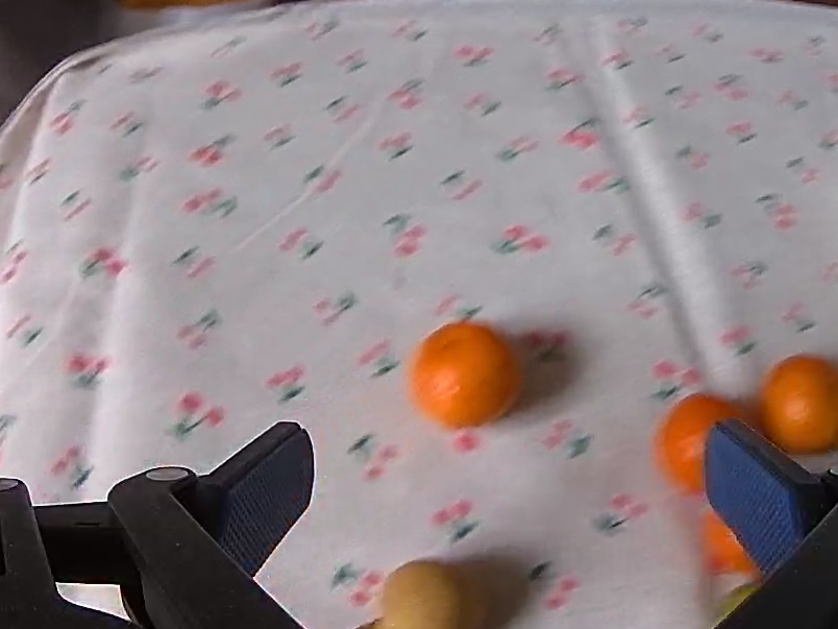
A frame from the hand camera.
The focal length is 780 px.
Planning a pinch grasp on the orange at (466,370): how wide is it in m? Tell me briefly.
About 0.033m, judging by the image.

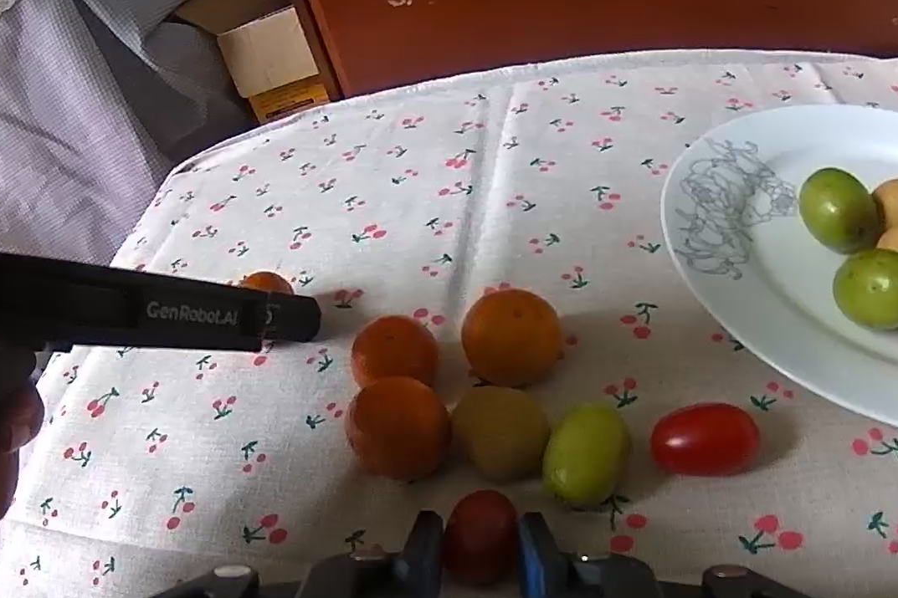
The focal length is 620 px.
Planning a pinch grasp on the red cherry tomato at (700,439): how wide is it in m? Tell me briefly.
About 0.020m, judging by the image.

